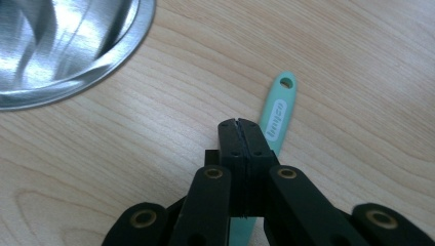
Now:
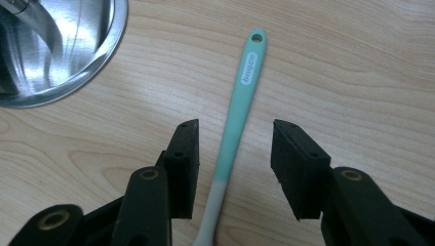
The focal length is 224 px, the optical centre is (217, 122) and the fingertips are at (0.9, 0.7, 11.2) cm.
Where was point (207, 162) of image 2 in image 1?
out of view
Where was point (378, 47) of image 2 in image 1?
out of view
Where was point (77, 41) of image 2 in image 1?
[76, 38]
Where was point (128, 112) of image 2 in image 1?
[123, 148]
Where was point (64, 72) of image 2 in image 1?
[46, 73]
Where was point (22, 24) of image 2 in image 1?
out of view
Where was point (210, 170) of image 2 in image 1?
out of view
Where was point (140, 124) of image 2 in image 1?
[134, 169]
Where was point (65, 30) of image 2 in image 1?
[64, 19]
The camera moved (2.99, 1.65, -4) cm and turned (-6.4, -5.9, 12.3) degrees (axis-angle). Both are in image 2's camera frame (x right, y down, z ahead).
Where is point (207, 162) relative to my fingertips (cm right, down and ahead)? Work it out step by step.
Same point in image 1: out of view, so can't triangulate
Depth by eye: about 14.8 cm
Right of the camera = (x - centre x) * depth / focal length = (207 - 217) * 14.8 / 224 = -0.7 cm
Down from the camera = (y - centre y) * depth / focal length = (162 - 122) * 14.8 / 224 = 2.6 cm
From the fingertips = (right, down, depth) - fingertips = (-0.7, 2.6, 14.8) - (0.9, 0.7, 11.2) = (-1.6, 1.9, 3.6) cm
Would closing now pinch that exact spot? no
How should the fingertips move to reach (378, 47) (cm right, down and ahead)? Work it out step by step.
Same point in image 1: out of view, so can't triangulate
Depth by eye: about 15.5 cm
Right of the camera: about 11.3 cm
Down from the camera: about -5.3 cm
From the fingertips = (right, down, depth) - fingertips = (11.3, -5.3, 15.5) - (0.9, 0.7, 11.2) = (10.4, -6.0, 4.3) cm
Would closing now pinch that exact spot? no
